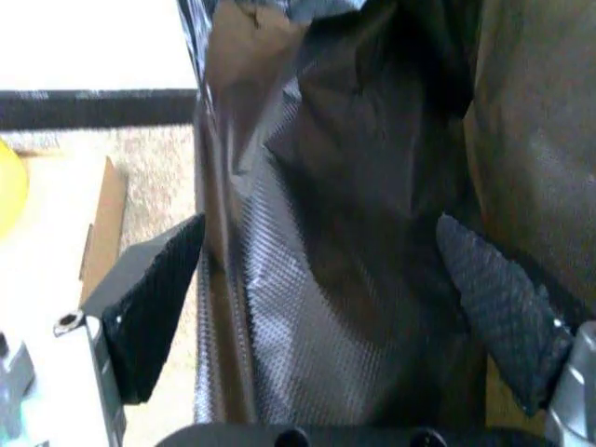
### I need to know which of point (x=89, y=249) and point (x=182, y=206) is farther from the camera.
point (x=182, y=206)

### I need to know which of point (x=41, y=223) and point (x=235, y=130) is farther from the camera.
point (x=41, y=223)

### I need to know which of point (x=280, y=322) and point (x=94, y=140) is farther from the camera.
point (x=94, y=140)

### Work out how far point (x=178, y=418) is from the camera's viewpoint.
31.4 cm

